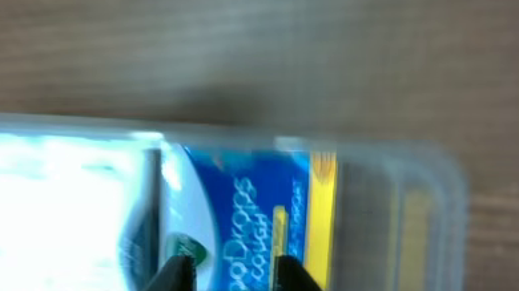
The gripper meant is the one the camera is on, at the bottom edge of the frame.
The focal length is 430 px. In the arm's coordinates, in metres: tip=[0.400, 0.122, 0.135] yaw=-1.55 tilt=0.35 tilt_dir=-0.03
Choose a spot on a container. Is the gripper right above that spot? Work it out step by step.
Container: at (399, 221)
Going straight down, the gripper lands at: (222, 181)
Offset right in the picture ≈ 0.096 m
Offset up in the picture ≈ -0.029 m
Picture right, in the arm's axes = (cos(yaw), sin(yaw)) = (cos(-1.55), sin(-1.55)) = (0.021, -1.000)
Picture up, in the arm's axes = (-sin(yaw), cos(yaw)) = (1.000, 0.021)
Move = offset right × picture right + offset up × picture up = 0.096 × (0.021, -1.000) + (-0.029) × (1.000, 0.021) = (-0.027, -0.097) m
Goal = tip + move = (0.400, 0.122) + (-0.027, -0.097) = (0.373, 0.025) m
Length of the move = √((-0.027)² + (-0.097)²) = 0.101 m
Lined up (within 0.02 m)? 0.101 ≥ 0.02, so no
